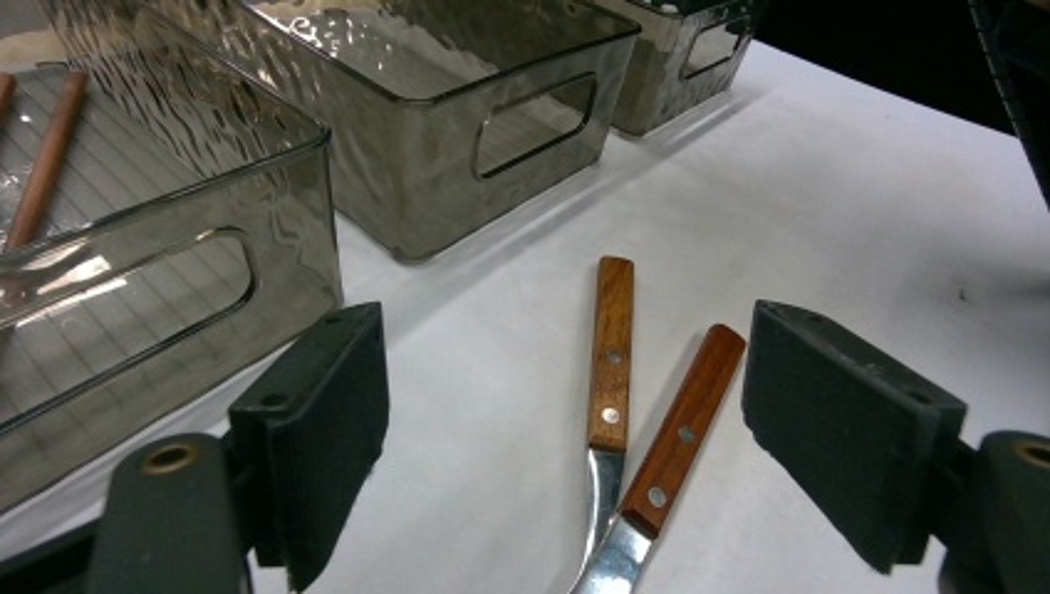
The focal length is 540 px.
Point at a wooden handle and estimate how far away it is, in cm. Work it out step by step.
Location: (662, 476)
Edges: (665, 421), (703, 439)
Apparent size = √((703 − 665)² + (439 − 421)²) = 42 px
Real size ≈ 1.4 cm
Distance from the camera = focal length × real size ÷ apparent size = 540 × 1.4 ÷ 42 = 18.0 cm
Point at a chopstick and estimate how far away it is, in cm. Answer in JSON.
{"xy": [40, 181], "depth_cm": 22.3}
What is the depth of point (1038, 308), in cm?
28.4
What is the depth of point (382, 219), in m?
0.226
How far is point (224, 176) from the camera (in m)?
0.138
